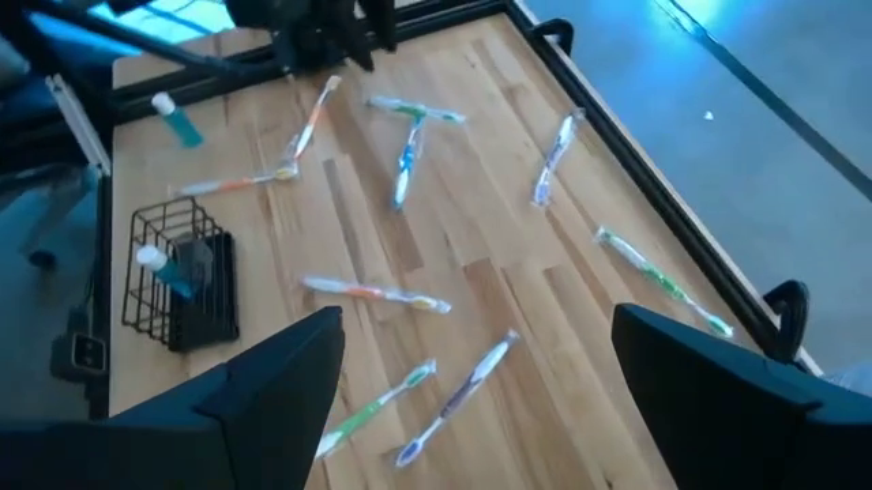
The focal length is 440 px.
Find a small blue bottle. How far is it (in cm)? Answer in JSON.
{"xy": [170, 110], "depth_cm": 64.6}
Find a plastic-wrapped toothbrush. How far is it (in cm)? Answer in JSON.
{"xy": [606, 237], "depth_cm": 57.6}
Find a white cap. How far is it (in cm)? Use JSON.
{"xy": [153, 259], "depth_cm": 48.8}
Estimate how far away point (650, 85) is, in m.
1.937
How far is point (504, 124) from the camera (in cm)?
69.0
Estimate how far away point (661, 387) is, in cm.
8.7
